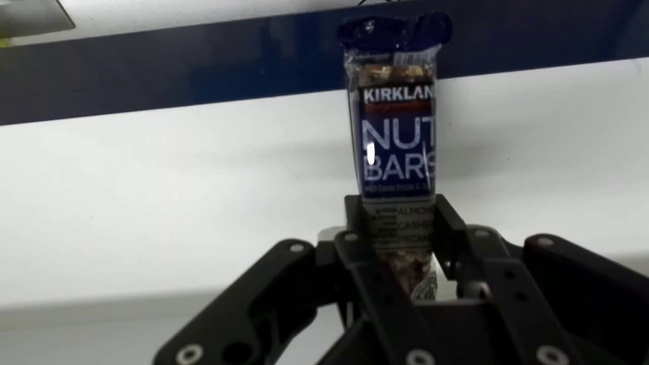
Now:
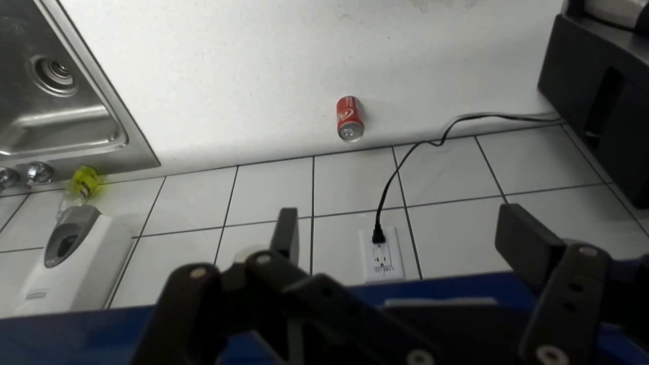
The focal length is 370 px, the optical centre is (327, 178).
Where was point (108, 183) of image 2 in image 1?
[11, 46]
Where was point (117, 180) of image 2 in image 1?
[21, 43]
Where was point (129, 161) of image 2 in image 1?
[36, 20]
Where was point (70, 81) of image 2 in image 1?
out of view
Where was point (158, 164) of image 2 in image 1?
[72, 25]
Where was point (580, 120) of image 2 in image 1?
out of view
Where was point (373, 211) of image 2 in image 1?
hidden
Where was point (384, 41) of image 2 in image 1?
out of view
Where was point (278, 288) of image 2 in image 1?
on the gripper
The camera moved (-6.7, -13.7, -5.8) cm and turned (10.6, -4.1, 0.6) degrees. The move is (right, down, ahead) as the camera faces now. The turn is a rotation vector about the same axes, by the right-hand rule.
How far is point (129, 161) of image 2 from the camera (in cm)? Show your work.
Match in image 1: (36, 20)
Lens distortion: small
With the camera's turn undone = (36, 20) rotated by (-10.6, 4.1, -0.6) degrees = (90, 104)
Parallax in y = 104 - 161 = -57 px
Pixels from centre = 104 - 178 = -74 px
Depth = (focal length · move down - pixels from centre · move ahead) / parallax = (370 · (-13.7) - (-74) · (-5.8)) / (-57) = (-5069 - 429.2) / (-57) = -5498.2 / (-57) = 96.5 cm
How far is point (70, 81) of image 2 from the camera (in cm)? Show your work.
Match in image 1: out of view, so can't triangulate
Depth by eye ≈ 95.9 cm
